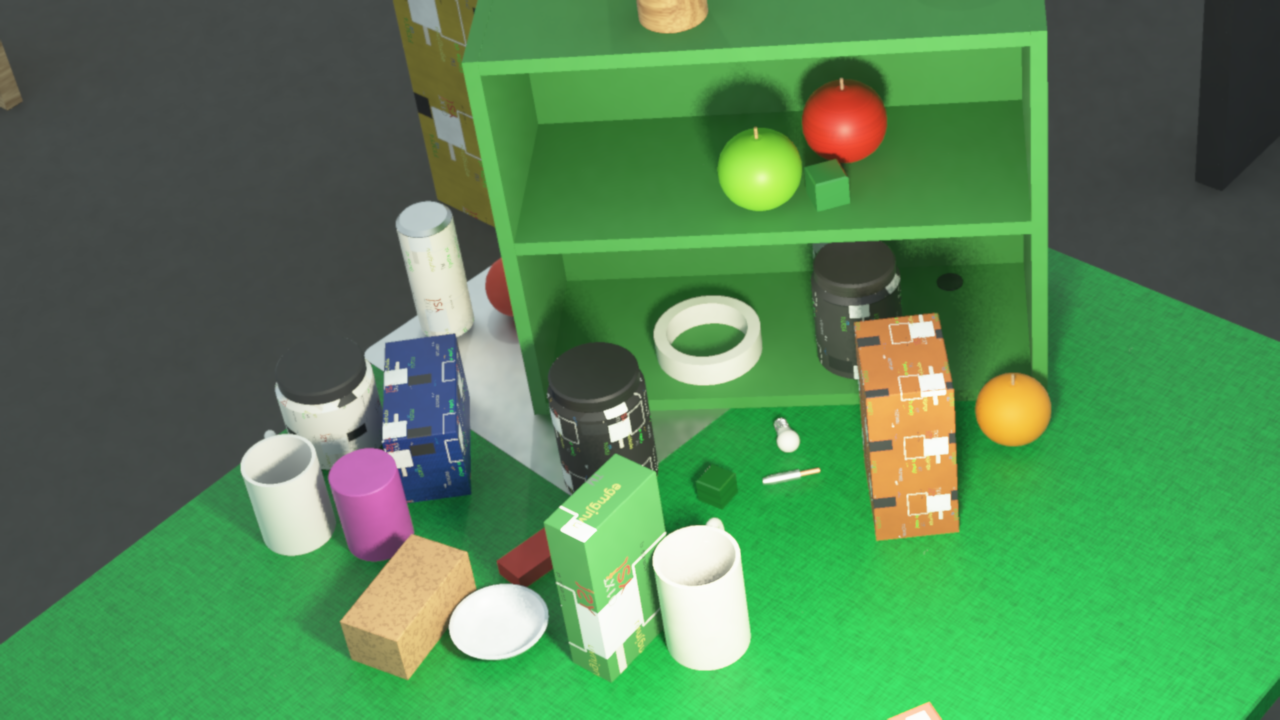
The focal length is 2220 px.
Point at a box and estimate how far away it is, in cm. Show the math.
Pixel: (408, 606)
Endpoints: (364, 663), (452, 548)
Size in the image = √((452 − 364)² + (663 − 548)²) = 145 px
Real size ≈ 11.9 cm
Depth = focal length × real size / size in the image = 2220 × 11.9 / 145 = 182.2 cm
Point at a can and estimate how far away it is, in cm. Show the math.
Pixel: (435, 269)
Endpoints: (409, 277), (462, 264)
Size in the image = √((462 − 409)² + (277 − 264)²) = 55 px
Real size ≈ 5.2 cm
Depth = focal length × real size / size in the image = 2220 × 5.2 / 55 = 209.9 cm
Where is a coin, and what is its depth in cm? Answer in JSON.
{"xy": [949, 281], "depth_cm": 209.7}
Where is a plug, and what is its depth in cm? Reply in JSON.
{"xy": [787, 476], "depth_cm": 193.9}
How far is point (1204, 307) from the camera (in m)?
3.439
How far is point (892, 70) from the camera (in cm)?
197.8
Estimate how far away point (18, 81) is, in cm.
435.9
